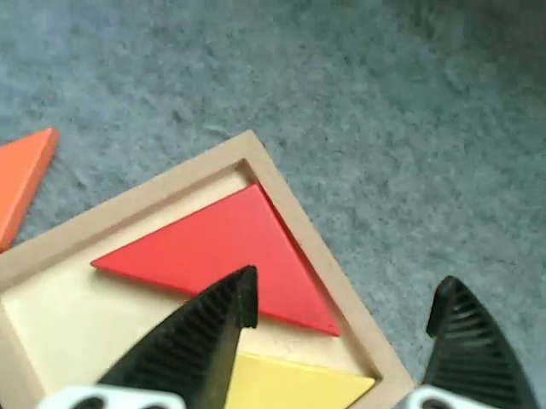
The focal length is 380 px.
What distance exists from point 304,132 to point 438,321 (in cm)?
10.6

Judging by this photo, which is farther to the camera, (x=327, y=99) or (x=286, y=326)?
(x=327, y=99)

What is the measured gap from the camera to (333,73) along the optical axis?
0.192m

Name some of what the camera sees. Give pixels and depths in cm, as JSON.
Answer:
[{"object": "red triangle", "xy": [217, 251], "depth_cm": 14.7}]

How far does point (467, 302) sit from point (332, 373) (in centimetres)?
6.4

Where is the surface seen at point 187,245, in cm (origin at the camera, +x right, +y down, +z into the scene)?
(-3.6, 1.5, 14.5)

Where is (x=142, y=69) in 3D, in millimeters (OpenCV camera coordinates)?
(-63, -61, 174)

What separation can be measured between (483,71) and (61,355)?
236mm

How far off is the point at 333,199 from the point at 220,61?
0.084 metres

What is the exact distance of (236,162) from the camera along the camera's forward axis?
16.0 cm

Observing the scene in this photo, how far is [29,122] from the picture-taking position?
0.518 ft

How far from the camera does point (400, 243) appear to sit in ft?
0.563

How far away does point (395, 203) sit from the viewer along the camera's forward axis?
17.7 cm

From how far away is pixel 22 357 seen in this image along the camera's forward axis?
0.433 feet

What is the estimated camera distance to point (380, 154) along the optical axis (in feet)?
0.601

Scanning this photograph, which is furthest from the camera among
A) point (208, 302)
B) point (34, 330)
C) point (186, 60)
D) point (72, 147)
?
point (186, 60)

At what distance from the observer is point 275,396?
137 mm
